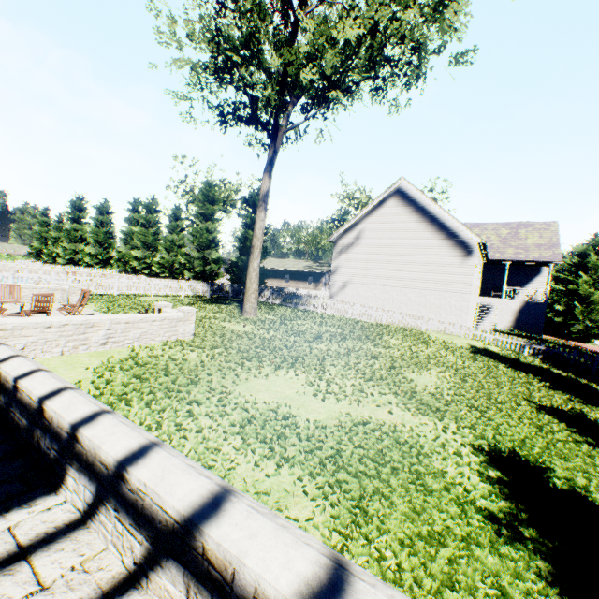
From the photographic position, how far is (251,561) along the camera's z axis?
4.98 feet

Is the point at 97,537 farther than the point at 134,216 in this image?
No

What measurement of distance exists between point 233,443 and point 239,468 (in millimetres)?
553

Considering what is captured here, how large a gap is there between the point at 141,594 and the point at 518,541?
13.6 ft

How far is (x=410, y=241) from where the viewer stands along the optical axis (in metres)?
21.4

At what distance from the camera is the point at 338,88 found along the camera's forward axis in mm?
18094

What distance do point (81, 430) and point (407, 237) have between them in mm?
21942

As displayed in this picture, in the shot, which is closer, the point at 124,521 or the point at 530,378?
the point at 124,521

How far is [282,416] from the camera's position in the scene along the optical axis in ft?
17.5

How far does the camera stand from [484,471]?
488 cm

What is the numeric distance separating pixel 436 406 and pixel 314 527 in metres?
4.94

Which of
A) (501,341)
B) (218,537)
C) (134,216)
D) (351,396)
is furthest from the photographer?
(134,216)

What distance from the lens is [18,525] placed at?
2449mm

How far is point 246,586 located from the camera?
1.55 m

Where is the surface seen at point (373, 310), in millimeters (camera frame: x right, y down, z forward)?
(5240, 758, 21094)

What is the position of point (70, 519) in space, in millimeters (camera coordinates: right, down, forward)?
(-1949, 1877, 2551)

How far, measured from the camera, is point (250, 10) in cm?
1125

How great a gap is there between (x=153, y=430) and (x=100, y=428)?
204 cm

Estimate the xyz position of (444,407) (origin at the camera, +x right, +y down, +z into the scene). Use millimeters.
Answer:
(3400, 2542, 7043)

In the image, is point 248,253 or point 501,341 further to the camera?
point 248,253

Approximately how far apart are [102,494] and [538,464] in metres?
6.69

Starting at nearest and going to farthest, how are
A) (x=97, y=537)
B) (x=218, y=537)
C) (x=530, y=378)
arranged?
(x=218, y=537) → (x=97, y=537) → (x=530, y=378)

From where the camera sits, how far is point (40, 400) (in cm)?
306
